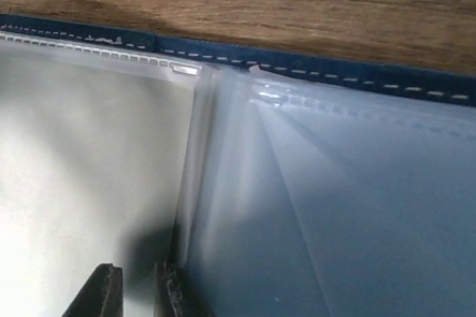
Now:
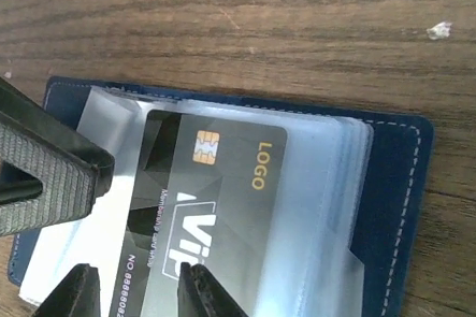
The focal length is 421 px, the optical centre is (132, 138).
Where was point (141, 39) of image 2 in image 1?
out of view
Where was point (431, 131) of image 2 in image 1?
out of view
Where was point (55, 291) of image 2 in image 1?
on the gripper
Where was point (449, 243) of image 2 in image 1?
out of view
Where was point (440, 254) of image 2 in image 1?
out of view
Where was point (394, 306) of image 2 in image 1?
out of view
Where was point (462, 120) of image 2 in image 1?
out of view
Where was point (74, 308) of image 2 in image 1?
on the gripper
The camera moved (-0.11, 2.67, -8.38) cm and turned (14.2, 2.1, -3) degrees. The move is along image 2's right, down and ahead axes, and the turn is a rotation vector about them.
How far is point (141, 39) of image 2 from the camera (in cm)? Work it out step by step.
In image 1: out of view, so can't triangulate
Depth by eye: about 18.5 cm
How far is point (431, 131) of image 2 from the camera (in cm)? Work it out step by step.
In image 1: out of view, so can't triangulate
Depth by eye: about 11.8 cm
